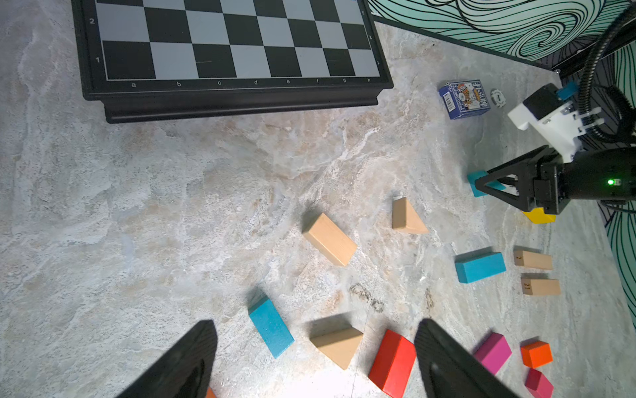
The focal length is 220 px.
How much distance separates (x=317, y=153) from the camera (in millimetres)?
307

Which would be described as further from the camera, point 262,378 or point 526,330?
point 526,330

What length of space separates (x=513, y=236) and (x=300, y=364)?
414mm

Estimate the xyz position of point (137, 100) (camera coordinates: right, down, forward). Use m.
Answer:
(-0.179, -0.097, 0.226)

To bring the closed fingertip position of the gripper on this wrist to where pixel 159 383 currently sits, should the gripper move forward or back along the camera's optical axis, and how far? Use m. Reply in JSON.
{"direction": "back", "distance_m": 0.032}

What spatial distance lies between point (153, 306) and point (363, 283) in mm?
235

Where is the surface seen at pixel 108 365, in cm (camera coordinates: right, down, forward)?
(-18.6, 13.8, 20.1)

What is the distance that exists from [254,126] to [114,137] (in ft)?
0.484

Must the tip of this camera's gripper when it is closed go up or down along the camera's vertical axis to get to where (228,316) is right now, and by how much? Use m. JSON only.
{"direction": "down", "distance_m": 0.062}

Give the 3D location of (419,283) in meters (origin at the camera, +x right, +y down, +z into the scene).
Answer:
(0.151, 0.108, 0.319)

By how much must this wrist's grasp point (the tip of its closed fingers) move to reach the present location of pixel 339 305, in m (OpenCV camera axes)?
(0.032, 0.069, 0.182)

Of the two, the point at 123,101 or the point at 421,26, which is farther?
the point at 421,26

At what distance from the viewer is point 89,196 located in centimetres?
22.0

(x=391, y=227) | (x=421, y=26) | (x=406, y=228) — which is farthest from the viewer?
(x=421, y=26)

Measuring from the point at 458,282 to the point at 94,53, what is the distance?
513 mm

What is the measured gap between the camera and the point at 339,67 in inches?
11.70

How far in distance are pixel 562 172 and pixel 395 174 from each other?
202 mm

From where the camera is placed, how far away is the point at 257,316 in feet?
0.739

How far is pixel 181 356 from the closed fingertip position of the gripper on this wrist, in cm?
4.9

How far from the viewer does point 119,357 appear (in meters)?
0.204

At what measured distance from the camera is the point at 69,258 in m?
0.207

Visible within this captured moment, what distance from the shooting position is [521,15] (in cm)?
45.4

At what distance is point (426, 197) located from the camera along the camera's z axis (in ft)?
1.153

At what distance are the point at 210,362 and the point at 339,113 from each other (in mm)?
312

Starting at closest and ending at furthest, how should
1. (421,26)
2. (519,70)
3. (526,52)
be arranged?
(421,26) < (519,70) < (526,52)

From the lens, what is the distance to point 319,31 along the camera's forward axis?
0.298 m

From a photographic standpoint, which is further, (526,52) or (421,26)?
(526,52)
